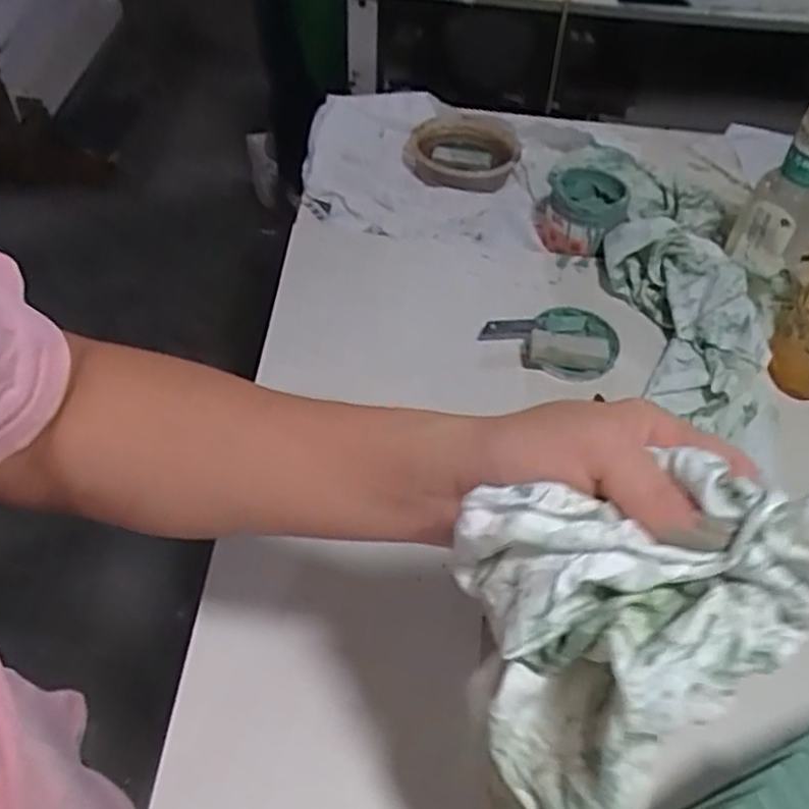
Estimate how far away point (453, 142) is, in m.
0.87
